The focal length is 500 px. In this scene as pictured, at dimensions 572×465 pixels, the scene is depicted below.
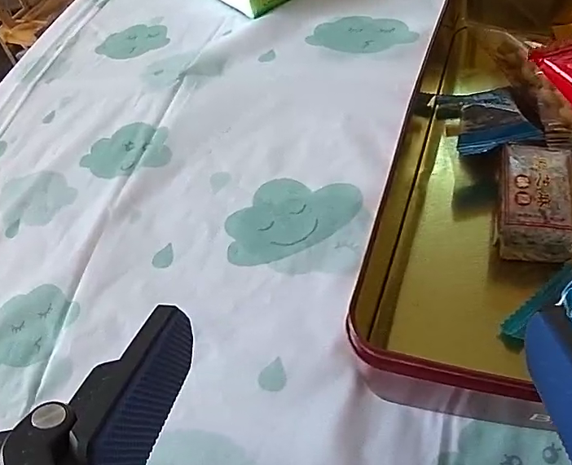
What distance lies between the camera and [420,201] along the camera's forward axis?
0.221 meters

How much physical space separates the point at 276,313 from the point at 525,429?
0.363ft

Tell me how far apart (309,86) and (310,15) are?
3.17 inches

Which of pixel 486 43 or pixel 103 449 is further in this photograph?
pixel 486 43

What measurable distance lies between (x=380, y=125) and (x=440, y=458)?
0.552ft

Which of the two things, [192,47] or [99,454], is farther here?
[192,47]

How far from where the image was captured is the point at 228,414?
7.52 inches

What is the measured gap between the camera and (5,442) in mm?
71

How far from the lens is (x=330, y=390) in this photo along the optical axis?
7.37 inches

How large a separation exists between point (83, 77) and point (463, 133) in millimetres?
288

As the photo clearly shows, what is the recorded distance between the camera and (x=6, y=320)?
242 mm

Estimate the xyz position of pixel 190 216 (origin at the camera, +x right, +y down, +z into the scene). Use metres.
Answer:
(-0.049, -0.008, 0.252)

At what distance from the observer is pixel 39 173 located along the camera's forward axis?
0.304 m

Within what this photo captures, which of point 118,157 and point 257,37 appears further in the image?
point 257,37

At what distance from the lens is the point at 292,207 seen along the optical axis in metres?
0.241

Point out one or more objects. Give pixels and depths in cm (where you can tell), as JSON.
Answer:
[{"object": "gold tin box", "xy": [419, 147]}, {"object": "white cloud-print cloth", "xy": [199, 131], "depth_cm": 28.5}]

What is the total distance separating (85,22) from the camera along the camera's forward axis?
0.412 meters

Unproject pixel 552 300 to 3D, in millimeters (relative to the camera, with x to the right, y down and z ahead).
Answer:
(100, 28, 171)
